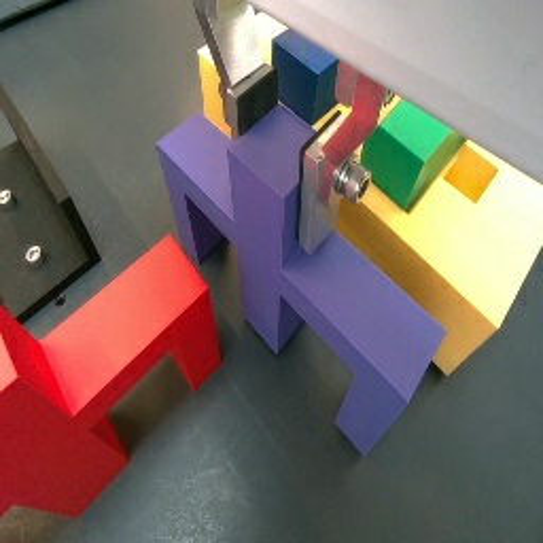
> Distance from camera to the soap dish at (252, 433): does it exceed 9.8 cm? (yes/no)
Not visible
> Is there a red block in view? (yes/no)
Yes
